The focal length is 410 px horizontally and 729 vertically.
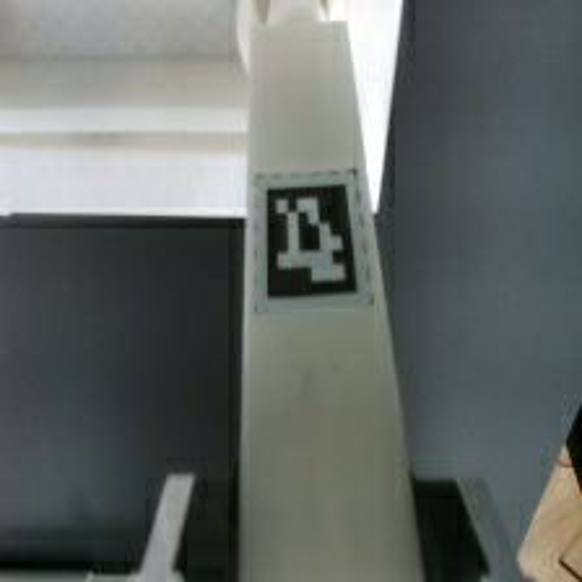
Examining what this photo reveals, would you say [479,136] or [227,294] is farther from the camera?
[227,294]

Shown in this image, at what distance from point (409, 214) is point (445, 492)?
16.4 centimetres

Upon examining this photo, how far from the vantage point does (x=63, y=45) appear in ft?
0.610

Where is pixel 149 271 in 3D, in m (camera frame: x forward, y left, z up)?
(0.243, 0.086, 0.005)

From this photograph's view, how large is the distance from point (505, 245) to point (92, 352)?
260 millimetres

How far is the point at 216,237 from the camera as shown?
0.767 ft

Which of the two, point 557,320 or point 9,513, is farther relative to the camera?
point 9,513

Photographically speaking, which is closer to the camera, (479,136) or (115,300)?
(479,136)

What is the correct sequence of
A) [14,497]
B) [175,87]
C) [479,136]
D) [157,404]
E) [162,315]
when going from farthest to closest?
[14,497]
[157,404]
[162,315]
[479,136]
[175,87]

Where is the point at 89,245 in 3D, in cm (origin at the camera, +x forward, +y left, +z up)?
(23.5, 11.7, 1.3)

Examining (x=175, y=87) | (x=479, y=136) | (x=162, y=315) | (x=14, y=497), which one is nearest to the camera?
(x=175, y=87)

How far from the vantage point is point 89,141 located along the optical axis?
17.9 centimetres

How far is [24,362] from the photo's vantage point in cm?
27.1

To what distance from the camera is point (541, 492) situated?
0.345 meters

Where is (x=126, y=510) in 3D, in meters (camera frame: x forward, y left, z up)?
(0.344, 0.141, -0.105)

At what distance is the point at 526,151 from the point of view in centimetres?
21.7

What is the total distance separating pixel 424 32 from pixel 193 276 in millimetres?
147

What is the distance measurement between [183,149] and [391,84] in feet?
0.295

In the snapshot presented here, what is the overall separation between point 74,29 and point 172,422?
0.167 m

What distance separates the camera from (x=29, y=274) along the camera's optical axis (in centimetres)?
24.2

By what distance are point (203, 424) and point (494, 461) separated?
0.744 ft

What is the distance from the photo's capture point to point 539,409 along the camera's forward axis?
30.1 centimetres

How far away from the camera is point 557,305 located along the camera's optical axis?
0.261 meters
